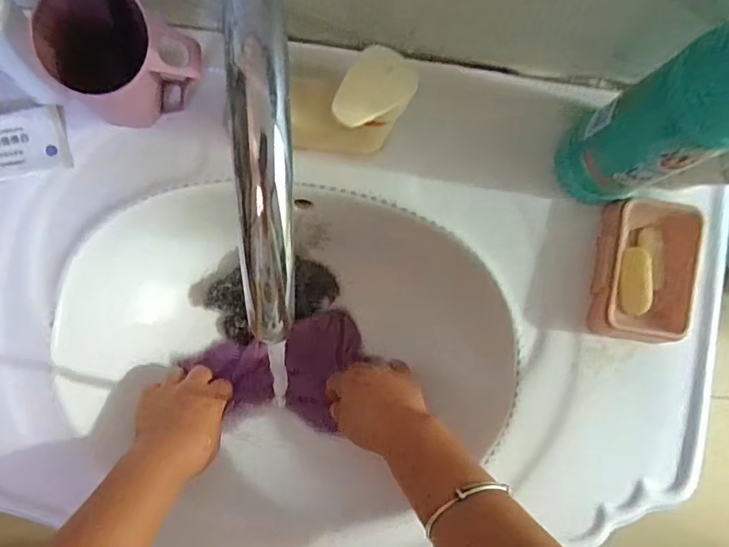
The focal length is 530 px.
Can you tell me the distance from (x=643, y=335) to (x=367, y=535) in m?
0.302

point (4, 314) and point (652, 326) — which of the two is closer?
point (4, 314)

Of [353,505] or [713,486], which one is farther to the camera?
[713,486]

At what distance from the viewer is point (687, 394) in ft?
1.668

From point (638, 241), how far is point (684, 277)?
48 millimetres

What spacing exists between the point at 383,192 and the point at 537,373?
0.214 m

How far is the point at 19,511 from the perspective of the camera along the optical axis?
15.66 inches

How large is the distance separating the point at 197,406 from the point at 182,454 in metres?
0.051

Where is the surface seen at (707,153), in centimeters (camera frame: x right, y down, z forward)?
(22.0, -7.5, 39.3)

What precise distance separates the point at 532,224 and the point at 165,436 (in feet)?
1.237

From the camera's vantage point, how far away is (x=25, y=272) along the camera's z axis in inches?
17.04

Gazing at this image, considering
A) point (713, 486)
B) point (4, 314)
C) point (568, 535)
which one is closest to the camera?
point (4, 314)

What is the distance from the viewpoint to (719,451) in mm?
1393

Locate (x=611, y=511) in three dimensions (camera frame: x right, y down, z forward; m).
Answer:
(0.218, 0.215, 0.488)

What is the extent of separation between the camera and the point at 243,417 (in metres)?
0.542

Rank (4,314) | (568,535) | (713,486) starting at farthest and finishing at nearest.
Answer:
(713,486), (568,535), (4,314)

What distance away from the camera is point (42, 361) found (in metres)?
0.434

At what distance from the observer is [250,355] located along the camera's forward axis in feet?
1.842

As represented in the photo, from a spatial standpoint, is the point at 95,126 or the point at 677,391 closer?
the point at 95,126

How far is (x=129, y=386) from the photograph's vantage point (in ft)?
1.612

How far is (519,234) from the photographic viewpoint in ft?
1.695

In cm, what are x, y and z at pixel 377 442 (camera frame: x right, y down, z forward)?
(0.9, 15.0, 46.2)

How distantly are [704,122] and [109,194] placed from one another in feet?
1.460
